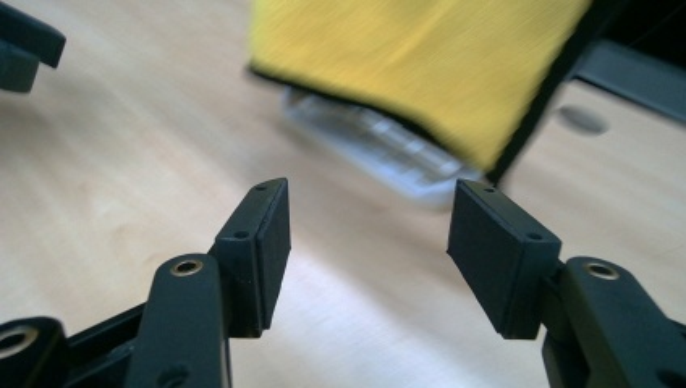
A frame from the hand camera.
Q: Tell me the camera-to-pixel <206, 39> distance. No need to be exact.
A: 14 inches
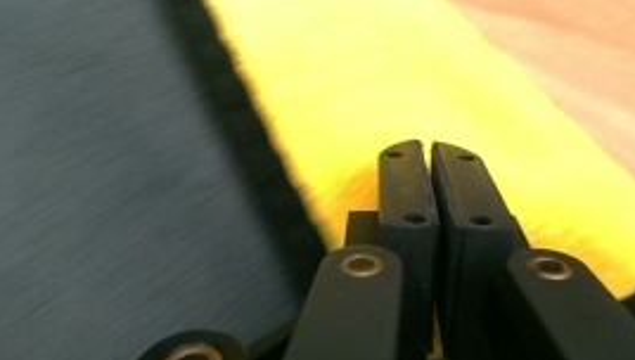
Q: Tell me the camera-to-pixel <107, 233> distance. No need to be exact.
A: 4 inches
